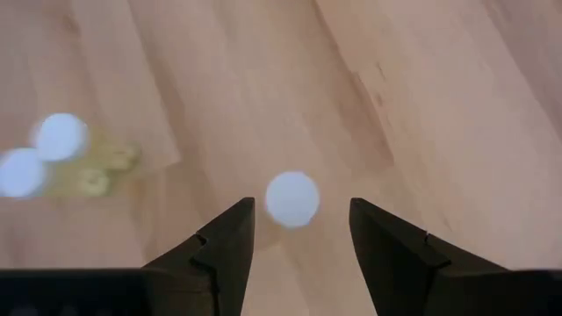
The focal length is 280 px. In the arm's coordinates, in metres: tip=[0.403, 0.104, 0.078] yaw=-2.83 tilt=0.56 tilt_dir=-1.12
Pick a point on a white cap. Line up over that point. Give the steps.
White cap: pixel (59, 139)
Spot straight below the gripper: (306, 209)
Offset right in the image ≈ -0.130 m
Offset up in the image ≈ 0.037 m
Image right, in the arm's axes = (cos(yaw), sin(yaw)) = (cos(-2.83), sin(-2.83)) = (-0.952, -0.307)
Image up, in the arm's axes = (-sin(yaw), cos(yaw)) = (0.307, -0.952)
Move = offset right * image right + offset up * image up = -0.130 * (-0.952, -0.307) + 0.037 * (0.307, -0.952) = (0.135, 0.005) m
Goal = tip + move = (0.403, 0.104) + (0.135, 0.005) = (0.538, 0.109) m
Distance to move = sqrt(0.135^2 + 0.005^2) = 0.135 m
Lined up before the move (within 0.02 m)? 0.135 >= 0.02, so no
